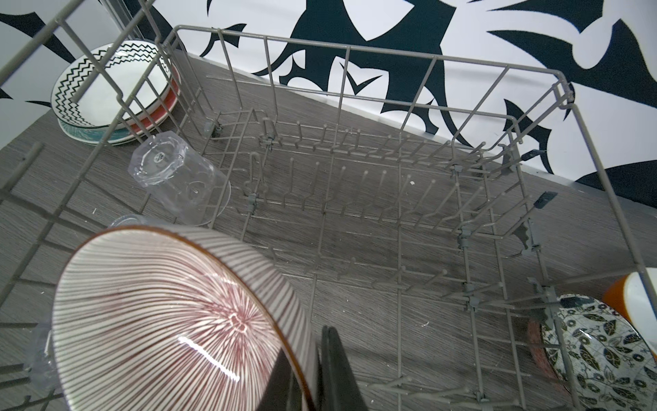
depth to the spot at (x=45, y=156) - 428mm.
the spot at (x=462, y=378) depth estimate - 277mm.
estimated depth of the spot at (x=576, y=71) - 315mm.
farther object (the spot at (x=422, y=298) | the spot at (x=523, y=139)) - The spot at (x=523, y=139).
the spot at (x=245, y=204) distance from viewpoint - 378mm.
